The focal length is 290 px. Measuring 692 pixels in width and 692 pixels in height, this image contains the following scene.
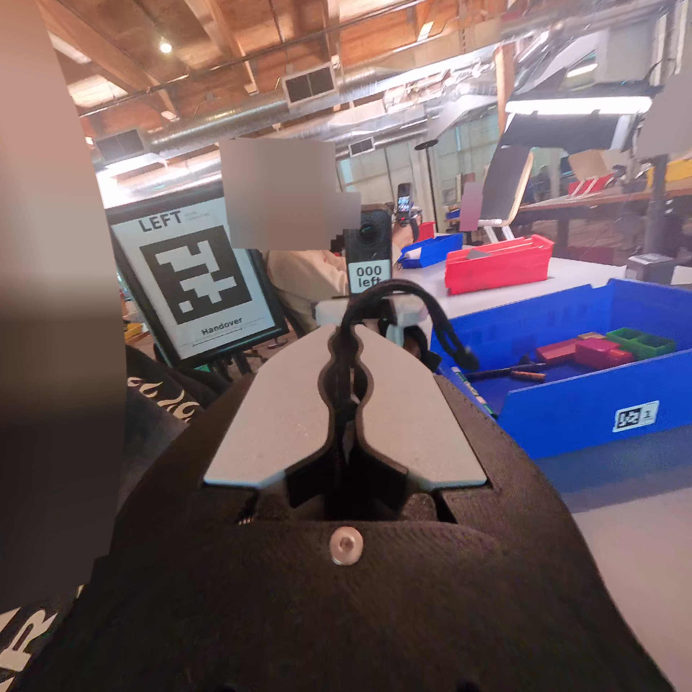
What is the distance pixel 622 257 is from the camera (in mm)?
2358

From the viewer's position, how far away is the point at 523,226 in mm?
3363

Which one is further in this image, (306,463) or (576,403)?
(576,403)

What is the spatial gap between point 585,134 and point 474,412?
0.905 metres

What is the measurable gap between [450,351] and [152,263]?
0.573 m

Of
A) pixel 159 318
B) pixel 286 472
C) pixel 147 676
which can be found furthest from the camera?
pixel 159 318

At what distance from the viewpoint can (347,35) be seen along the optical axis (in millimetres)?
3887

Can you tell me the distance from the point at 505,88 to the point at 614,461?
6071 millimetres

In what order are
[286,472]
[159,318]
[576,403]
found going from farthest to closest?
[159,318] → [576,403] → [286,472]

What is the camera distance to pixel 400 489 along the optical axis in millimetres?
68

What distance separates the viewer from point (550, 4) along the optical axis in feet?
12.009

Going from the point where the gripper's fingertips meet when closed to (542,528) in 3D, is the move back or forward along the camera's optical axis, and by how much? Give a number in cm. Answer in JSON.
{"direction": "back", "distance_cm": 8.8}

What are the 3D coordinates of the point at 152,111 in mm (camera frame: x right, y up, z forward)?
(-2757, 3343, 4140)

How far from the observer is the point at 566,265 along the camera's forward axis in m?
0.934

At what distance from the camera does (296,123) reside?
492.7 centimetres

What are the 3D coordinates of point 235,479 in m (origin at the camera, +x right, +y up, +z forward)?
(-0.024, -0.030, 0.064)

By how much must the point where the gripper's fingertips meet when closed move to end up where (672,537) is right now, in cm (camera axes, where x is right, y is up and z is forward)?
(25.1, -15.6, 7.9)

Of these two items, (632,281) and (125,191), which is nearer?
(632,281)

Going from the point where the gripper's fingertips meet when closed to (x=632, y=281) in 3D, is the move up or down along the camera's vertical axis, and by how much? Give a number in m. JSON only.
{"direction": "up", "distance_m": 0.083}

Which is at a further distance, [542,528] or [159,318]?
[159,318]

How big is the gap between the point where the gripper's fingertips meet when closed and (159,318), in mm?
544

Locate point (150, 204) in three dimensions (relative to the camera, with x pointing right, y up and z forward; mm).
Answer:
(-344, 250, 512)

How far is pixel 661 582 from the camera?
203 mm

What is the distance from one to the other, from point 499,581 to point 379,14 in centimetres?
478.8

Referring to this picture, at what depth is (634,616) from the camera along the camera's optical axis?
7.54 inches

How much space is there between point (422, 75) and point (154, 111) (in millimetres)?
3789

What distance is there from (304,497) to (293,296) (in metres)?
1.041
